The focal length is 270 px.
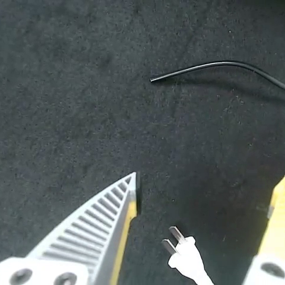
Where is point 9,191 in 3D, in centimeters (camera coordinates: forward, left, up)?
(19.6, 9.4, -3.5)

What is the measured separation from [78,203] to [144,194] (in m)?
0.047

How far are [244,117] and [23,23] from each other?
19.1cm

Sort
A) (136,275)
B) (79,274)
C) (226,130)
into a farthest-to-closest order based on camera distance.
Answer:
1. (226,130)
2. (136,275)
3. (79,274)

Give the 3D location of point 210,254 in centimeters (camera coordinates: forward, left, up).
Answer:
(19.6, -5.0, -8.2)

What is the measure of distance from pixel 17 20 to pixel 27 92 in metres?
0.060

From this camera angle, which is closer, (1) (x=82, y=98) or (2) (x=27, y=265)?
(2) (x=27, y=265)

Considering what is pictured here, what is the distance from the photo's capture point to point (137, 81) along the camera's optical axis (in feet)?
0.702

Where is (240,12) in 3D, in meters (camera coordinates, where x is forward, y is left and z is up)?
(0.230, -0.085, 0.113)

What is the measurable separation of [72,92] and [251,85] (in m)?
0.144

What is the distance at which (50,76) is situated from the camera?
0.211 m

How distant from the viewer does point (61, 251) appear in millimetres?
85

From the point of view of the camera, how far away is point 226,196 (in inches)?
8.01

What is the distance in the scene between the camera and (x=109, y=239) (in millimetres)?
90

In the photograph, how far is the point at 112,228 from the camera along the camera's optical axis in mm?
96

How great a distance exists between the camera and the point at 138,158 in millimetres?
204

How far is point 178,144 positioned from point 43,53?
0.415 feet

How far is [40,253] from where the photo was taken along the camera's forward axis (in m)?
0.084

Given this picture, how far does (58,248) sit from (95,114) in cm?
13.4

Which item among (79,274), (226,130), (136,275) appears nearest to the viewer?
(79,274)

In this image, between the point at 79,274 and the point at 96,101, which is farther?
the point at 96,101

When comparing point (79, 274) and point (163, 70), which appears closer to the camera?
point (79, 274)

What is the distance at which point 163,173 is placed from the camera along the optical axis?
203mm
